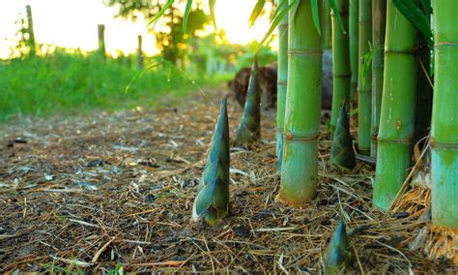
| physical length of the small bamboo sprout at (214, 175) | 1 foot |
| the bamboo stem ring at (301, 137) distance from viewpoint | 6 feet |
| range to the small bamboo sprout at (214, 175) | 6 feet |
